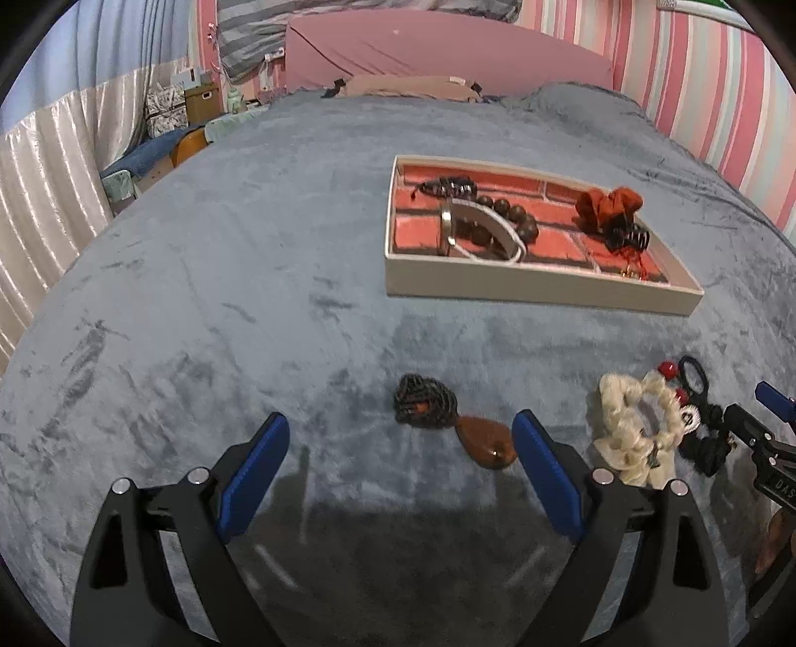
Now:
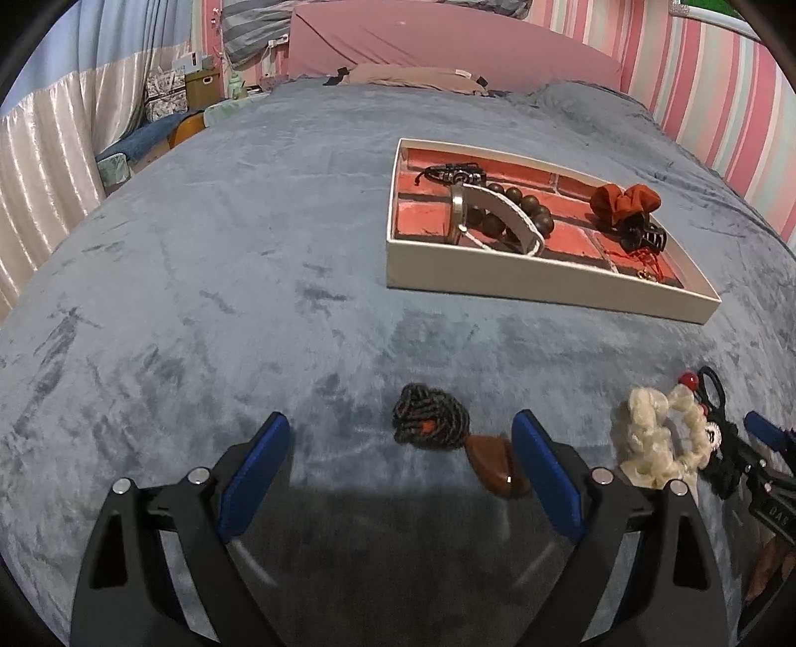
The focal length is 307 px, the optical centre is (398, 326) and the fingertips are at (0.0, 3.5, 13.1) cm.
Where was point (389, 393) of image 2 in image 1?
[390, 383]
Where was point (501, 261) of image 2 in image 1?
[486, 269]
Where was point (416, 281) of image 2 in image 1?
[412, 290]
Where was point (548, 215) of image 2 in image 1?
[533, 223]
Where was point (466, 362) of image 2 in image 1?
[456, 356]
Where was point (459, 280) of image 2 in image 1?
[450, 287]
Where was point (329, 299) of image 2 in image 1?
[337, 307]
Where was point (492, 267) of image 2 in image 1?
[478, 274]
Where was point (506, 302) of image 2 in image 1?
[492, 304]
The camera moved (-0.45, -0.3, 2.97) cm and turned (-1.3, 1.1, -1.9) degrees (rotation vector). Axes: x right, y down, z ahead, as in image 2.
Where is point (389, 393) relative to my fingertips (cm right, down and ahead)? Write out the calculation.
Same point in image 1: (390, 383)
Lens distortion: small
Corrected for the turn = (390, 383) rotated by (1.3, -1.1, 1.9) degrees = (382, 375)
Parallax in y = 375 - 393 = -18 px
Pixels from centre = 375 - 326 = 49 px
Depth = (focal length * move down - pixels from centre * move ahead) / parallax = (307 * (-0.3) - 49 * 2.97) / (-18) = (-92.1 - 145.53) / (-18) = -237.63 / (-18) = 13.2 cm
Right of the camera = (x - centre x) * depth / focal length = (389 - 398) * 13.2 / 307 = -0.4 cm
Down from the camera = (y - centre y) * depth / focal length = (393 - 326) * 13.2 / 307 = 2.9 cm
Offset = (right, down, depth) - fingertips = (-0.4, 2.9, 13.2) - (0.0, 3.5, 13.1) = (-0.4, -0.6, 0.1) cm
Between the fingers? yes
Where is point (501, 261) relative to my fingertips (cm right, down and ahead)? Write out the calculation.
Same point in image 1: (486, 269)
Lens distortion: too large to triangulate
Depth: about 16.6 cm
Right of the camera: about 5.9 cm
Down from the camera: about -3.7 cm
Offset = (right, down, depth) - fingertips = (5.9, -3.7, 16.6) - (0.0, 3.5, 13.1) = (5.9, -7.2, 3.5) cm
Between the fingers? no
